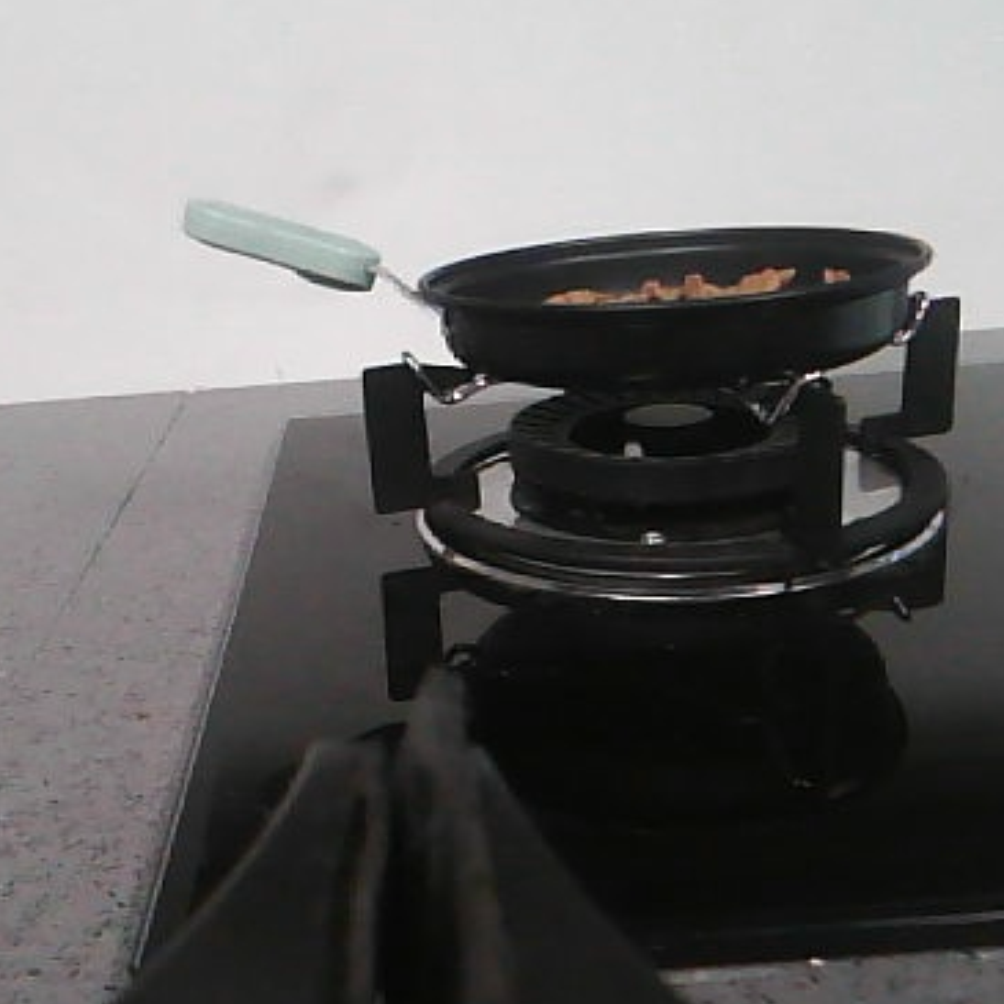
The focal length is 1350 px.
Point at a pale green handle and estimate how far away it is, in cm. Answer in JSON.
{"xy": [328, 257], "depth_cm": 43.2}
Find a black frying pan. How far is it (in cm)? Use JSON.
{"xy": [504, 331], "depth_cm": 40.2}
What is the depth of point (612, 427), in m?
0.459
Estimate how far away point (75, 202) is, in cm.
70.0
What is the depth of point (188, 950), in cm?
8.2
